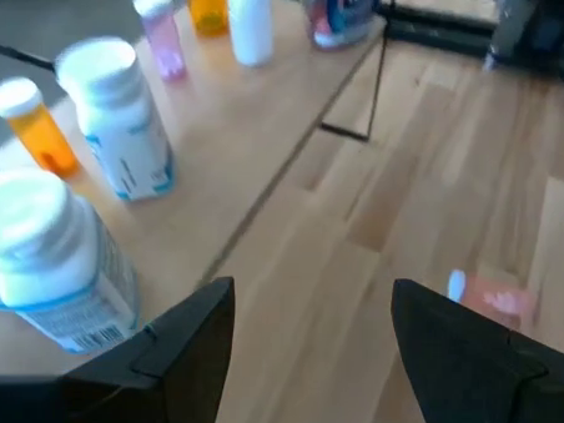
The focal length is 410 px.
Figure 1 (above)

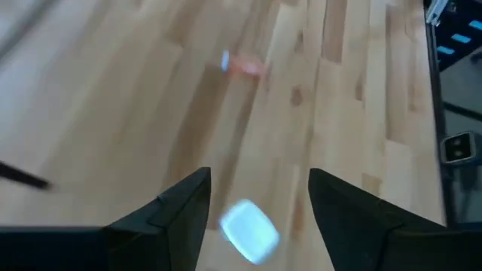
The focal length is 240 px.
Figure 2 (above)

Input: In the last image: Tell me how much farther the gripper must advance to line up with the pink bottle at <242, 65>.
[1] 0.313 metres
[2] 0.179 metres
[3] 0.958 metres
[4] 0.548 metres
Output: 1
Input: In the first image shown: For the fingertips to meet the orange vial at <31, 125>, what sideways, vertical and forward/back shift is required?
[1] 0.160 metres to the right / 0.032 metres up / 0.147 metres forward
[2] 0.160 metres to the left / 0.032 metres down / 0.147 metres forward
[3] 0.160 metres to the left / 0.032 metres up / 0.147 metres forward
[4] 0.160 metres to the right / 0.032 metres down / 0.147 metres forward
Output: 3
